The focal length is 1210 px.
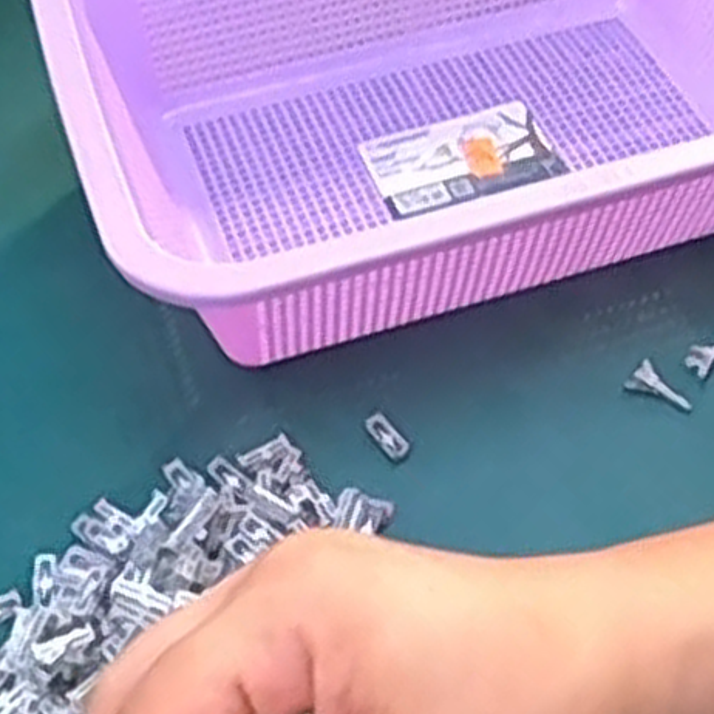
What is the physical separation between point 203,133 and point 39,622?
0.22 metres

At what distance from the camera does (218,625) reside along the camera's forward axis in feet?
0.74

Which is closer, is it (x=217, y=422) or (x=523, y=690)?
(x=523, y=690)

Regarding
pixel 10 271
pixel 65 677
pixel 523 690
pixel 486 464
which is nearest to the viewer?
pixel 523 690

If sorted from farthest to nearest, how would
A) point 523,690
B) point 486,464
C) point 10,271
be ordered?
1. point 10,271
2. point 486,464
3. point 523,690

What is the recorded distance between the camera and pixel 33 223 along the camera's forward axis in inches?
17.58

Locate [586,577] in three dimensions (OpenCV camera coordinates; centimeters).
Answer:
(4.7, 4.5, 24.7)

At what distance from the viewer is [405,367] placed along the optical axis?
392mm

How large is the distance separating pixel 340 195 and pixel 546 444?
12.8cm

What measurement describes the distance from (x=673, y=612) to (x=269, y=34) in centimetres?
31.0

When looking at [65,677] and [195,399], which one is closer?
[65,677]

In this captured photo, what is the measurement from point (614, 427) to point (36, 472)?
181 mm

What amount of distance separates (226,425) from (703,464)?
148mm

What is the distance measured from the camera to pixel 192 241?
427 millimetres

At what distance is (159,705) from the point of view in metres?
0.22

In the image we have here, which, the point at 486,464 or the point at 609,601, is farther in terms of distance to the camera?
the point at 486,464

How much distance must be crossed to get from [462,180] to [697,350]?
0.357 feet

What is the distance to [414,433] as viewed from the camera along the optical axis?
37.8cm

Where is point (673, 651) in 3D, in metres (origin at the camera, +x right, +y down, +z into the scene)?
(0.062, 0.058, 0.238)

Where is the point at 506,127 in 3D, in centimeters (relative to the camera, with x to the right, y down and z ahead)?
(5.7, -8.7, 45.9)

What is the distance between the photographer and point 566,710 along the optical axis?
0.22 m

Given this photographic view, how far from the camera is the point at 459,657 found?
8.64 inches

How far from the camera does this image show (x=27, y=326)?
0.42 meters
